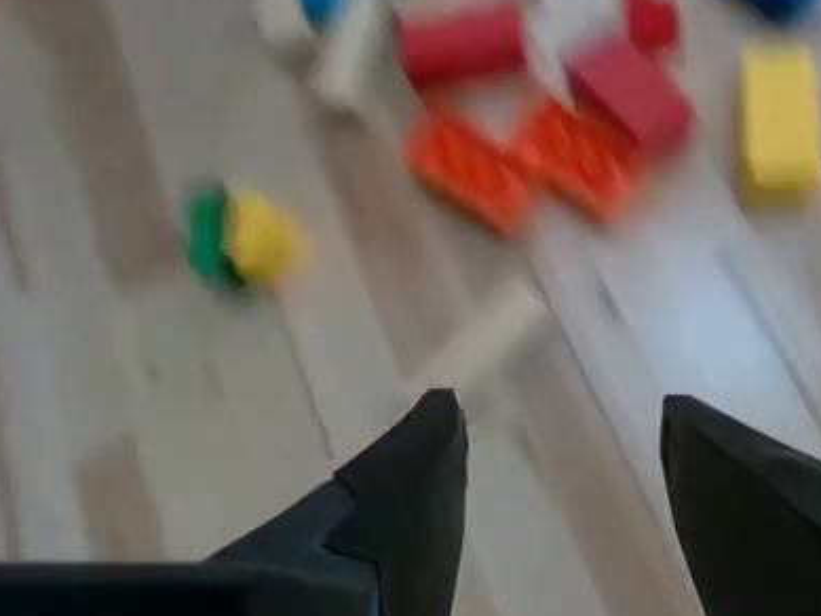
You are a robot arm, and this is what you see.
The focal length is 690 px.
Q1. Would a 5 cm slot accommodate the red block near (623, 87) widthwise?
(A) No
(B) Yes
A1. B

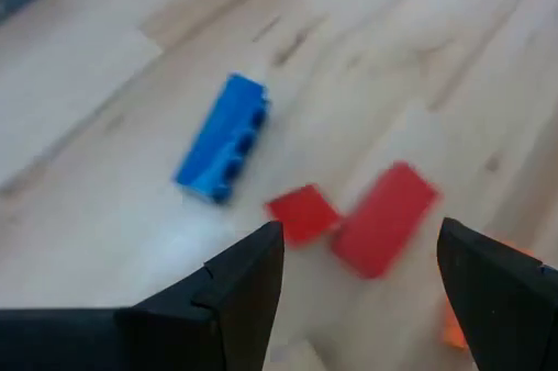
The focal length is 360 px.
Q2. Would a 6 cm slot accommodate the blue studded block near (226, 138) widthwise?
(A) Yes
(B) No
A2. A

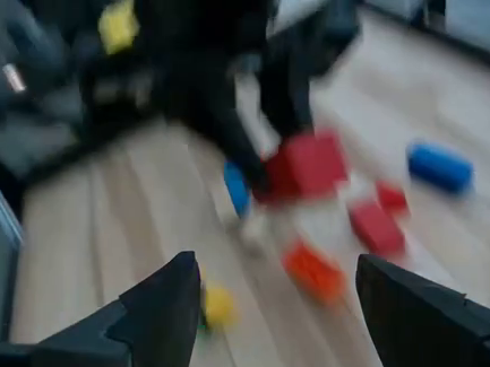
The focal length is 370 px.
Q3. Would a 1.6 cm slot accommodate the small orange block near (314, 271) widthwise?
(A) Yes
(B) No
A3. B

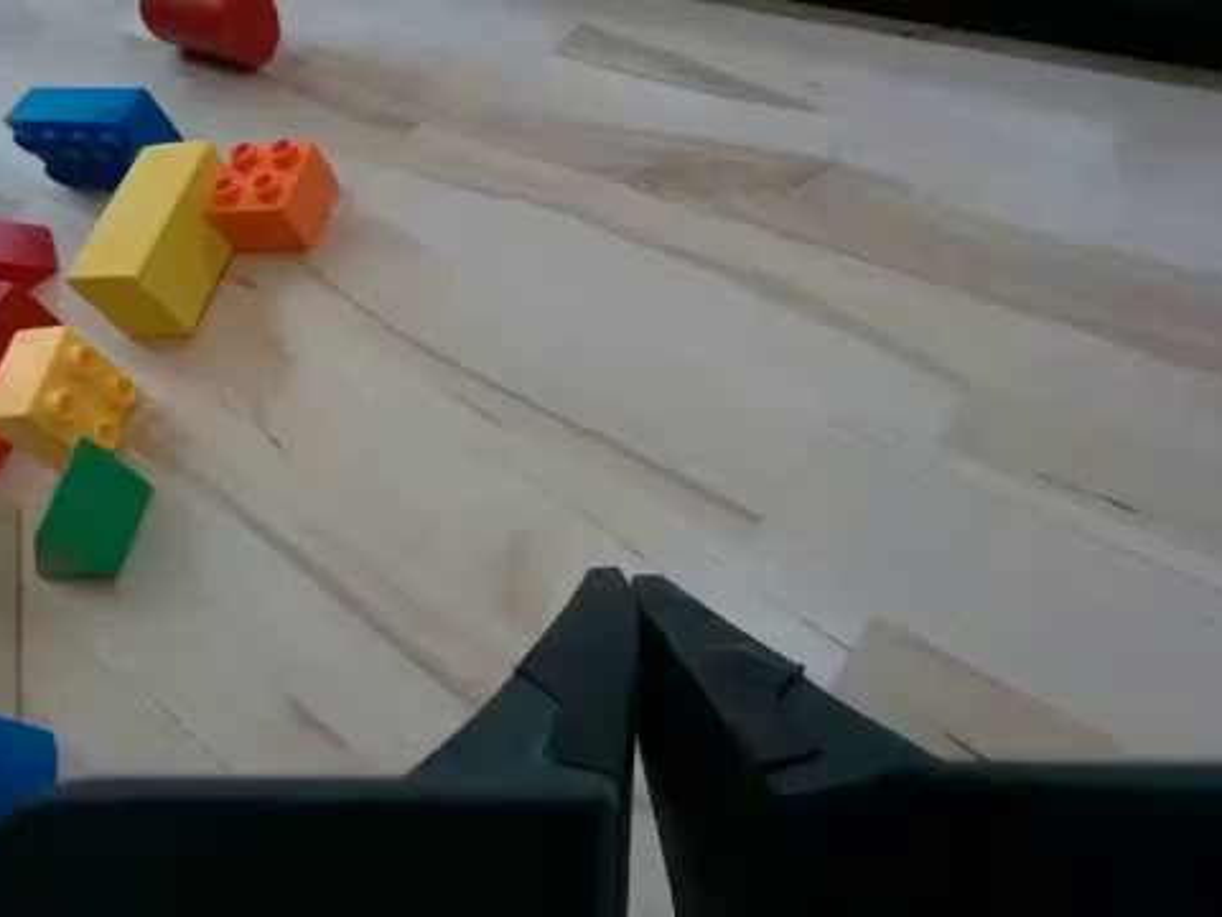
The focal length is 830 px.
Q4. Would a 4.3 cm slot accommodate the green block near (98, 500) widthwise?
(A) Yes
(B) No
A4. A

